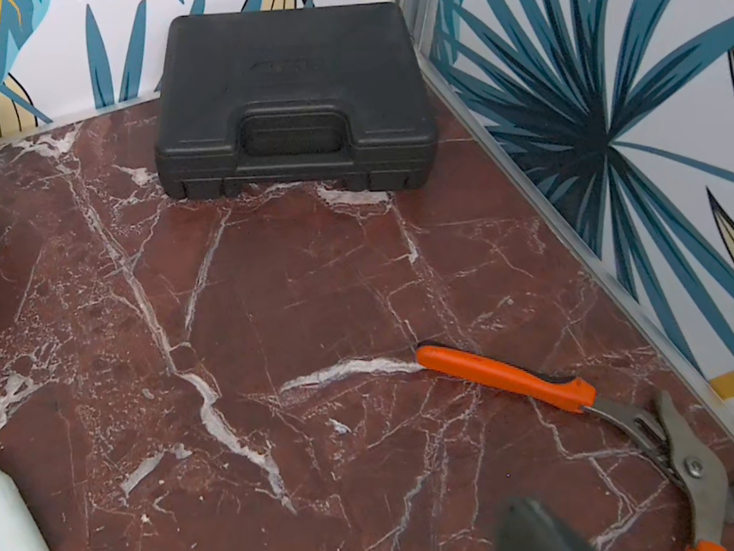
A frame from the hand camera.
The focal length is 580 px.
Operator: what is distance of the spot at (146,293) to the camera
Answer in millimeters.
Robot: 443 mm
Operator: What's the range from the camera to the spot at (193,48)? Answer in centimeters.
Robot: 50.9 cm
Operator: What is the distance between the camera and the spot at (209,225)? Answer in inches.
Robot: 19.0 in
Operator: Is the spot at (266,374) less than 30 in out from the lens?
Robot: yes
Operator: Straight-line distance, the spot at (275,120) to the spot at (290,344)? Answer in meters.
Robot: 0.174 m
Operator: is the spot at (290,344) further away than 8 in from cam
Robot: yes
